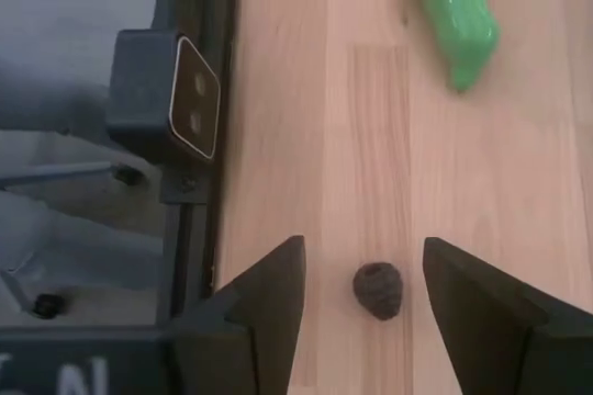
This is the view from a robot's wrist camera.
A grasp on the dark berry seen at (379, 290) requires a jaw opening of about 2.2 cm.
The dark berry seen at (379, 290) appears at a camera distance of 15.7 cm.
